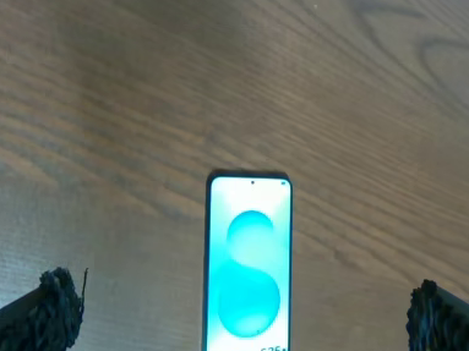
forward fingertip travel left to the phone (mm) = 184
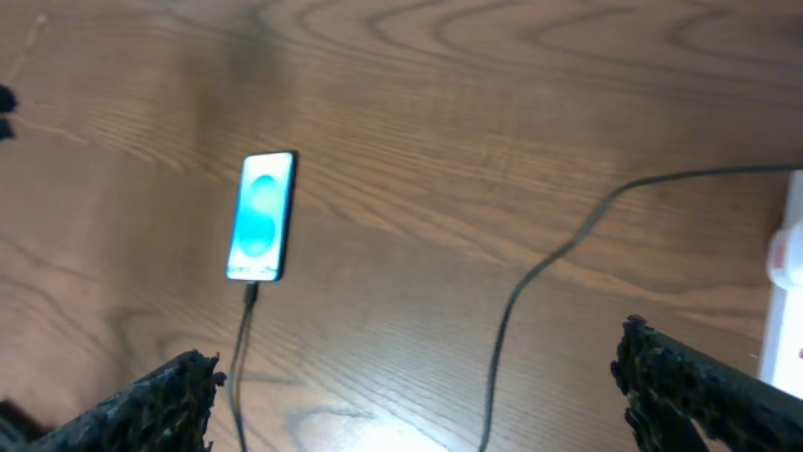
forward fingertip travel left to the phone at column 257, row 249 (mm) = 348
